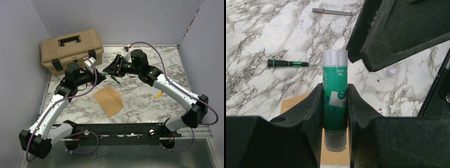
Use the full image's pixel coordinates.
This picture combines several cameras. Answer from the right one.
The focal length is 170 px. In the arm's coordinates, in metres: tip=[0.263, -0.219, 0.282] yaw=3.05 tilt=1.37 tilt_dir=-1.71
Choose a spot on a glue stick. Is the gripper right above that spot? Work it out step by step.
Glue stick: at (335, 69)
Going straight down, the gripper lands at: (336, 87)
Error right in the image ≈ -0.006 m
Error up in the image ≈ 0.004 m
Image right, in the arm's axes = (cos(yaw), sin(yaw)) = (cos(3.05), sin(3.05)) = (-0.996, 0.091)
Image up, in the arm's axes = (-sin(yaw), cos(yaw)) = (-0.091, -0.996)
Move = error right * image right + error up * image up = -0.006 * (-0.996, 0.091) + 0.004 * (-0.091, -0.996) = (0.006, -0.005) m
New position = tip + move = (0.263, -0.219) + (0.006, -0.005) = (0.269, -0.224) m
Distance to move = sqrt(0.006^2 + (-0.005)^2) = 0.008 m
Lined up (within 0.02 m)? 0.008 < 0.02, so yes
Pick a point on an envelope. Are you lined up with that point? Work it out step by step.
Envelope: at (287, 104)
Going straight down, the gripper lands at: (336, 87)
Error right in the image ≈ -0.066 m
Error up in the image ≈ 0.051 m (as if seen from straight overhead; perspective puts the point's pixel below the landing spot)
Image right, in the arm's axes = (cos(yaw), sin(yaw)) = (cos(3.05), sin(3.05)) = (-0.996, 0.091)
Image up, in the arm's axes = (-sin(yaw), cos(yaw)) = (-0.091, -0.996)
Move = error right * image right + error up * image up = -0.066 * (-0.996, 0.091) + 0.051 * (-0.091, -0.996) = (0.061, -0.057) m
New position = tip + move = (0.263, -0.219) + (0.061, -0.057) = (0.324, -0.276) m
Distance to move = sqrt(0.061^2 + (-0.057)^2) = 0.083 m
Lined up (within 0.02 m)? 0.083 >= 0.02, so no
